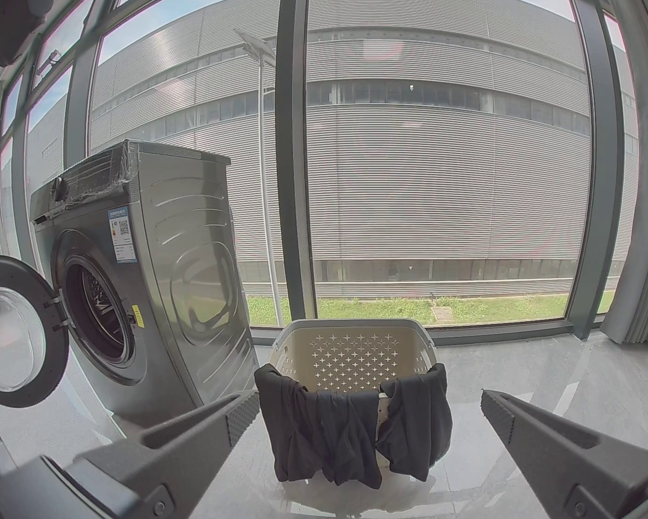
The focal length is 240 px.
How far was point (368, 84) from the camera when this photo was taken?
2.672 feet

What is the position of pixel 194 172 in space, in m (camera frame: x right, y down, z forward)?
(-0.349, -0.229, 0.591)

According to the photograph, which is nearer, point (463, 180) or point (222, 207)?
point (222, 207)

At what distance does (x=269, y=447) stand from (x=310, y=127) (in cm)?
115.3

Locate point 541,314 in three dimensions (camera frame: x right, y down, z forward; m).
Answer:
(1.181, 0.292, 0.956)

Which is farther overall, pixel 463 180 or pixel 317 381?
pixel 463 180

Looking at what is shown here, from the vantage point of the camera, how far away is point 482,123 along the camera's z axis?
778mm

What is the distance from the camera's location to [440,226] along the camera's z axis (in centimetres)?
94.0

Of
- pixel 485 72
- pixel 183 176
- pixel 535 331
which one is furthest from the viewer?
pixel 535 331

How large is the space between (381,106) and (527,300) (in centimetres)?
117.6

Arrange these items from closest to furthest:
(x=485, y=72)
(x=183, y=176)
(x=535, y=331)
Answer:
(x=183, y=176) → (x=485, y=72) → (x=535, y=331)

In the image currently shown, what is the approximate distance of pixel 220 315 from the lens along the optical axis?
707 mm

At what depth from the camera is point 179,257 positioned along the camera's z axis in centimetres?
54.5

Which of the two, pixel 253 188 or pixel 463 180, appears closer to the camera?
pixel 463 180

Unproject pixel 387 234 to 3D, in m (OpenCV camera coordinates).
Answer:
(0.266, -0.107, 0.991)

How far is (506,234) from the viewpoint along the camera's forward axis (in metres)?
0.891

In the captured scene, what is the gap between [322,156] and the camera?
0.946 m

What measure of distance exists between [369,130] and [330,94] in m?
0.215

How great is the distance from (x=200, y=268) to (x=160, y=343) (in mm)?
221

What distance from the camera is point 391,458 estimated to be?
0.402 meters

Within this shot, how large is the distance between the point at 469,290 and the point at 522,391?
51.5cm

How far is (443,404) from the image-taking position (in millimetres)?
393

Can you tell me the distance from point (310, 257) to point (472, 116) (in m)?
0.920
